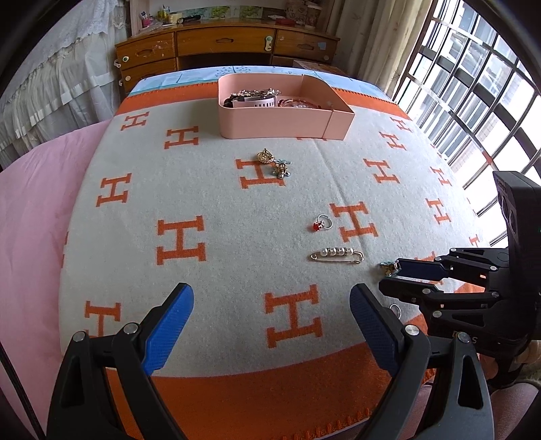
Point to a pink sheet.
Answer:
[33,220]

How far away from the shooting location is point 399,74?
1.650 ft

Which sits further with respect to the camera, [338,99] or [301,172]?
[338,99]

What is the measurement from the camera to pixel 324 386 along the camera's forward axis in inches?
5.09

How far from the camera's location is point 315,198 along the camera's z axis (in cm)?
21.3

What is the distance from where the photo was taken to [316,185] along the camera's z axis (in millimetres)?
222

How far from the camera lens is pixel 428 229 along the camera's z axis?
8.58 inches

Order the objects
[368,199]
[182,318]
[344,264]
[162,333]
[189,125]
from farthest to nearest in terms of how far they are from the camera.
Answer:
[189,125] > [368,199] > [344,264] > [182,318] > [162,333]

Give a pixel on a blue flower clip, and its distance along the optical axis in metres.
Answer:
(389, 267), 0.182 metres

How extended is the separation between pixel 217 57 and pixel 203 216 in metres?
1.118

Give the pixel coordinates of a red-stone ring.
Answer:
(321, 223)

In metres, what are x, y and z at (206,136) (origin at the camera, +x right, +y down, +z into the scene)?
(-0.081, -0.119, 0.241)

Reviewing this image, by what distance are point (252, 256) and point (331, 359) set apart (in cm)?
11.2

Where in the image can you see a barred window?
(473, 84)

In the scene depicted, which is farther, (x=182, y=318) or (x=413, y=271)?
(x=413, y=271)

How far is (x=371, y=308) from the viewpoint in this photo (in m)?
0.085

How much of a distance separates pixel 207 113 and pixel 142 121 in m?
0.109

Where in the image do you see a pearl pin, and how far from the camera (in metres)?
(338, 254), 0.183 metres

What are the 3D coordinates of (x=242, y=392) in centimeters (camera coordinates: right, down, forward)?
(-2.0, 12.4, 12.2)

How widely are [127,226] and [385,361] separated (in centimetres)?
22.5

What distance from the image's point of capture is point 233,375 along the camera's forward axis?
0.422ft

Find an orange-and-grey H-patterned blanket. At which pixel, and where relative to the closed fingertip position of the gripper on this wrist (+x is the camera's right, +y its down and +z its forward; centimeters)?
(216, 196), offset (-5.2, -6.8, 6.9)

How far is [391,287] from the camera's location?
0.155 m
